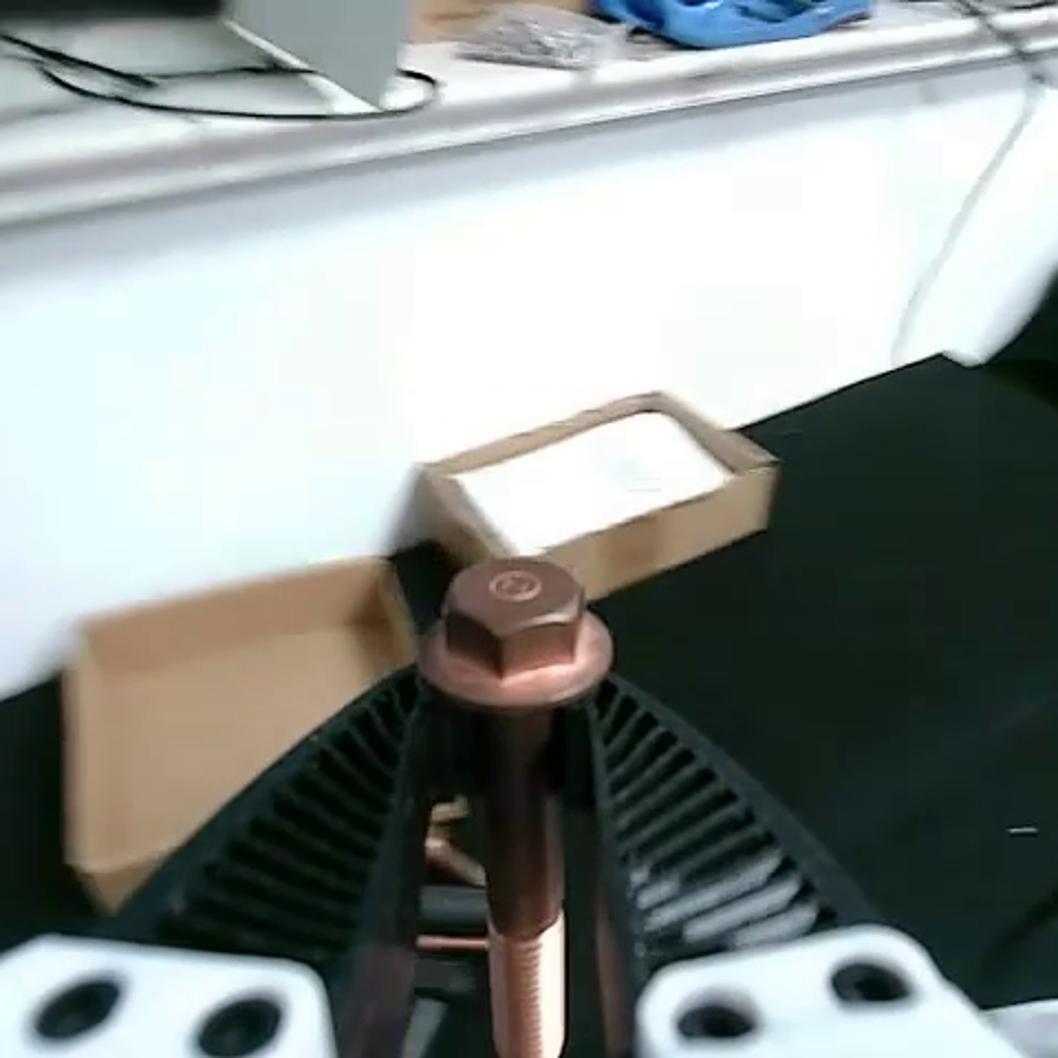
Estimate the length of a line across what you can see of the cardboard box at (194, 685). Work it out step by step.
True size ≈ 16.4 cm
Edges: (67, 793), (342, 562)
Size in pixels = √((342 - 67)² + (793 - 562)²) = 359 px
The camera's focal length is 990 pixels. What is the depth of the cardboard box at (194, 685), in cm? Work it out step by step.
Depth = focal length · true size / size in pixels = 990 · 16.4 / 359 = 45.2 cm
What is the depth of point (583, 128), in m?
0.530
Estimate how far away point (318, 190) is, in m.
0.467
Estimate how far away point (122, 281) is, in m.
0.439
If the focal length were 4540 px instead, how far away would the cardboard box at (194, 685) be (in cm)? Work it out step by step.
Depth = focal length · true size / size in pixels = 4540 · 16.4 / 359 = 207.4 cm
